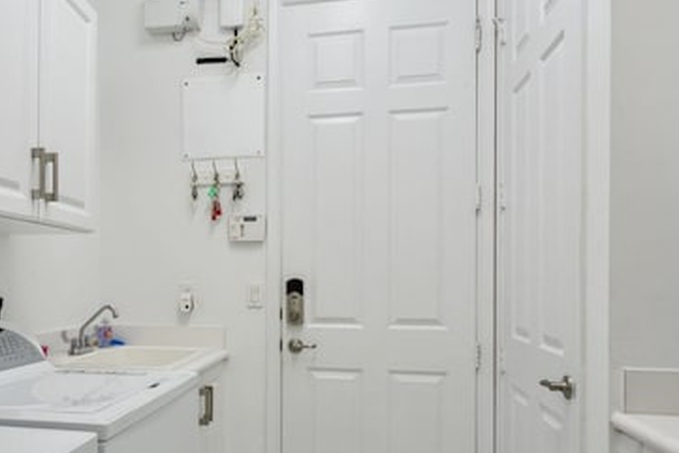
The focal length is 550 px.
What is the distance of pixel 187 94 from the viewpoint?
258cm

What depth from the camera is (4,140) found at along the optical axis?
51.4 inches

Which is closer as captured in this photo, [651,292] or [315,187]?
[651,292]

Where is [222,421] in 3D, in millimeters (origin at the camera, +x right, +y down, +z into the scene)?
(-527, 884, 2371)

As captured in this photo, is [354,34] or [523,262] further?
[354,34]

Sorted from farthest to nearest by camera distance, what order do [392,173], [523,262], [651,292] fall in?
[392,173] > [523,262] > [651,292]

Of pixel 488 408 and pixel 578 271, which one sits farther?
pixel 488 408

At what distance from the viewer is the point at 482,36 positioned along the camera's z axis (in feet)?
8.42

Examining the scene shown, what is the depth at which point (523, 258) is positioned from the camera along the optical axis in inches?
82.9

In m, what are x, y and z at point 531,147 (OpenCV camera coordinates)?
(0.62, -0.26, 2.07)

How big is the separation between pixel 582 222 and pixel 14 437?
1443 mm

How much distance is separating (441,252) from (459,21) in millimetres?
991

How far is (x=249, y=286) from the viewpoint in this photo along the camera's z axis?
2.49m

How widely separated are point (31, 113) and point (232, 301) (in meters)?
1.29

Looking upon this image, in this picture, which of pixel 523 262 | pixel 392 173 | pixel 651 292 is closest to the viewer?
pixel 651 292

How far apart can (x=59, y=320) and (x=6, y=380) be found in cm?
82

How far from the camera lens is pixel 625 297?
1.41m

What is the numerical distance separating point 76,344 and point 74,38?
1.21 metres

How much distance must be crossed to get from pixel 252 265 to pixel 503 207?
1.07 metres

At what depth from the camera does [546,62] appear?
194cm

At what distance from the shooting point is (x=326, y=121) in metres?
2.57

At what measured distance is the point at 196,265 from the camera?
2.50 meters

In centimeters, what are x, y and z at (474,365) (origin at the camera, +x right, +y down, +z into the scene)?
(55, 60, 243)
